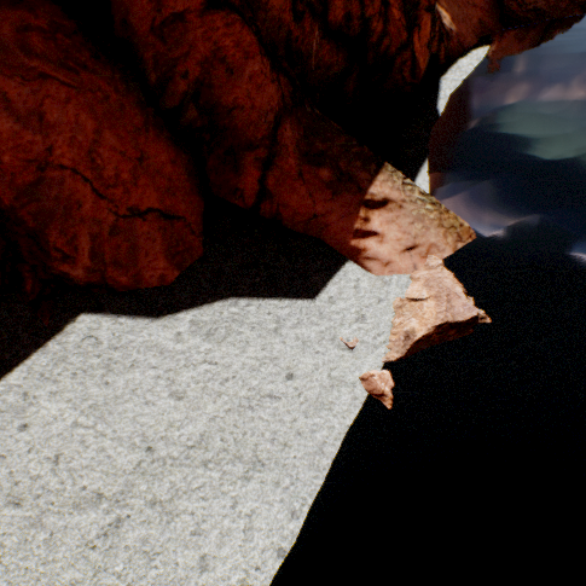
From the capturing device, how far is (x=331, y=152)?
11656 millimetres

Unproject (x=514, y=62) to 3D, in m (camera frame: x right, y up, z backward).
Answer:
(11.01, 11.36, -19.93)

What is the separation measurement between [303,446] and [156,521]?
289cm

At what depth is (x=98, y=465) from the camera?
22.1ft

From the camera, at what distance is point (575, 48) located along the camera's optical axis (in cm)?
1984

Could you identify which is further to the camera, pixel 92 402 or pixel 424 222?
pixel 424 222

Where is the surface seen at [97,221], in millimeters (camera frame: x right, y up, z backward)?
(-4359, 1552, -8819)

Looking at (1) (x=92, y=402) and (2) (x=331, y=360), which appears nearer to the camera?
(1) (x=92, y=402)

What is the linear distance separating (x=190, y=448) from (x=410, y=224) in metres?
8.13

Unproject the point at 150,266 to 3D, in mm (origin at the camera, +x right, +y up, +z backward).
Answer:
(-3273, 575, -9010)

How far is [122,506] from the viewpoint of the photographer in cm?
641

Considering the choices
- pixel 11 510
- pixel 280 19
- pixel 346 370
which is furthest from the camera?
pixel 280 19

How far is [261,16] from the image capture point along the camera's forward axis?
507 inches

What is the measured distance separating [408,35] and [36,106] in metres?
14.6

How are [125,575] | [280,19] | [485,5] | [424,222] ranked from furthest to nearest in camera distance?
[485,5]
[280,19]
[424,222]
[125,575]

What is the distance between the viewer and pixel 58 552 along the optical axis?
5949mm

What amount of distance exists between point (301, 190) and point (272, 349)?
4800mm

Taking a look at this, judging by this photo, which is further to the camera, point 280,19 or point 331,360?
point 280,19

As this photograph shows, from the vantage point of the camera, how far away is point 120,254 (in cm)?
881

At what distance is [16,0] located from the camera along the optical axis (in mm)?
9997

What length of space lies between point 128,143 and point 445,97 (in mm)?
14809

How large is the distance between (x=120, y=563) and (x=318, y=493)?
3.43 metres

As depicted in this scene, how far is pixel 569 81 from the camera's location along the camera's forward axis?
682 inches
